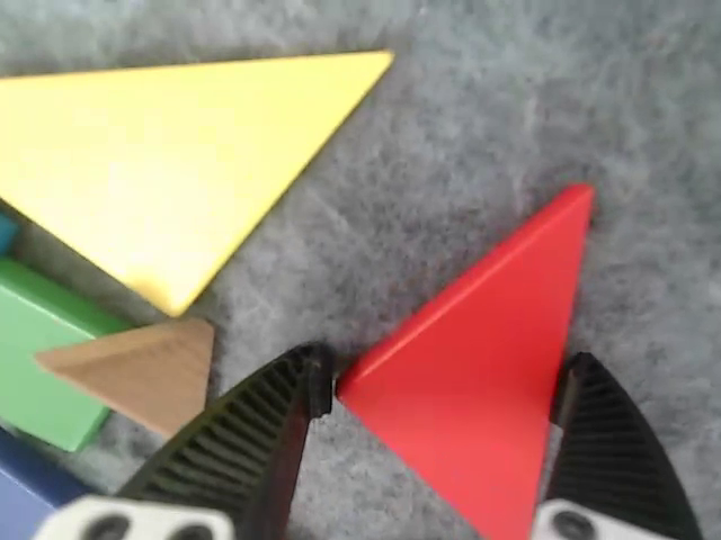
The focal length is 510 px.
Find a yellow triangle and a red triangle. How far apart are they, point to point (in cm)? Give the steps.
Yellow triangle: at (170, 158), depth ≈ 9.9 cm
Red triangle: at (484, 339), depth ≈ 11.0 cm
Offset in the image plane ≈ 7.3 cm
Depth offset = 11.0 − 9.9 = 1.1 cm
Straight-line distance = √(offset in the image plane² + depth offset²) = √(7.3² + 1.1²) = 7.4 cm
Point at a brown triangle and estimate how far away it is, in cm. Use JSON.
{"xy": [148, 365], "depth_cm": 10.4}
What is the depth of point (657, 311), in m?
0.12
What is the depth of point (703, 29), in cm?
10.0
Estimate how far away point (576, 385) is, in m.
0.10
